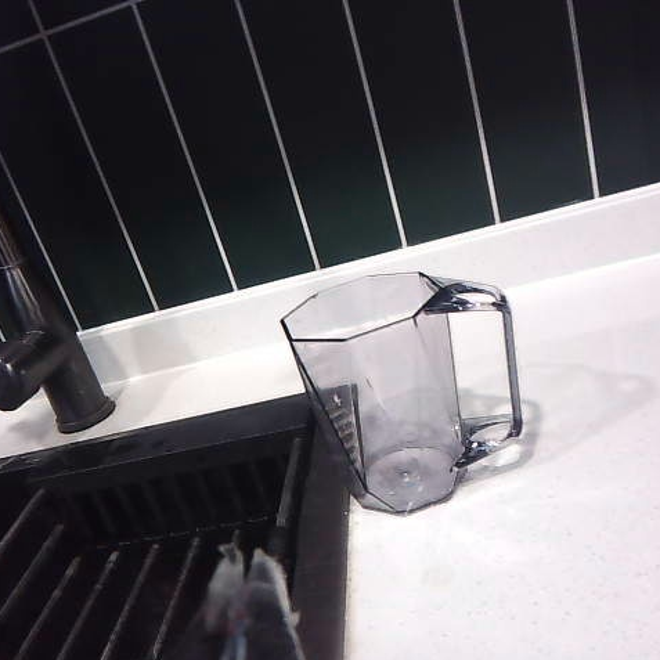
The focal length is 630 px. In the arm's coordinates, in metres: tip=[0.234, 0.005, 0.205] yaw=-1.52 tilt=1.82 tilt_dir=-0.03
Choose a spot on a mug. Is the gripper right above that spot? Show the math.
Mug: at (392, 401)
Where the gripper would land: below the picture
Offset right in the picture ≈ 0.029 m
Offset up in the picture ≈ 0.182 m
Picture right, in the arm's axes = (cos(yaw), sin(yaw)) = (cos(-1.52), sin(-1.52)) = (0.051, -0.999)
Picture up, in the arm's axes = (-sin(yaw), cos(yaw)) = (0.999, 0.051)
Move = offset right × picture right + offset up × picture up = 0.029 × (0.051, -0.999) + 0.182 × (0.999, 0.051) = (0.183, -0.020) m
Goal = tip + move = (0.234, 0.005) + (0.183, -0.020) = (0.417, -0.015) m
Length of the move = √(0.183² + (-0.020)²) = 0.184 m
Lined up (within 0.02 m)? 0.184 ≥ 0.02, so no
